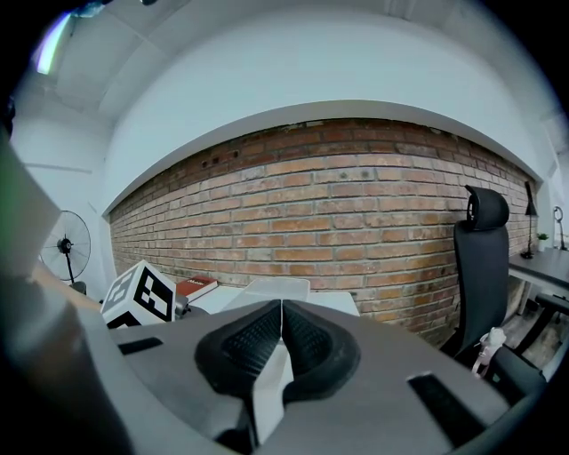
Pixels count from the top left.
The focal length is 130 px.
> What's the range from the camera to the spot at [162, 254]? Answer in centimeters.
~69.7 cm
> Checking: how far is the spot at [326, 189] from my camera right now? Answer in centimeters.
~46.7 cm
> What is the distance between the spot at [265, 179] and the spot at [380, 219], measured point to point? Answer in centimeters.
~46.4 cm
> How far do you reckon the spot at [162, 254] is from the spot at [381, 277]? Answer in centimeters.
~121.5 cm
